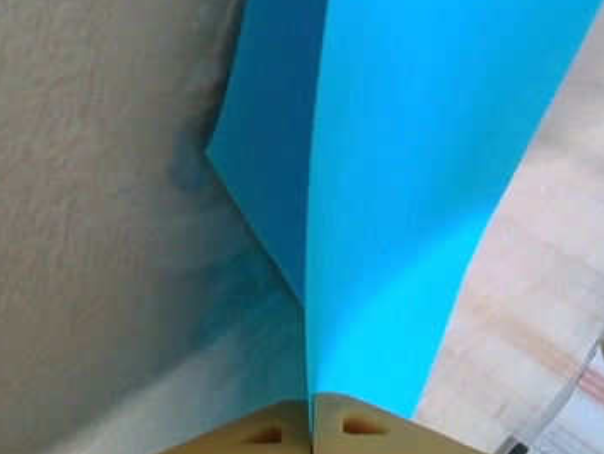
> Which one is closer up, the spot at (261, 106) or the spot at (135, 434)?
spot at (261, 106)
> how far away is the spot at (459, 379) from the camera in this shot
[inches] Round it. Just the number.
10
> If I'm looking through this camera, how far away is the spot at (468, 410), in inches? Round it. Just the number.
12
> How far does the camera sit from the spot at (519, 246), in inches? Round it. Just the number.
9
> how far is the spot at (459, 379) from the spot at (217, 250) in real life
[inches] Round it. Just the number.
8
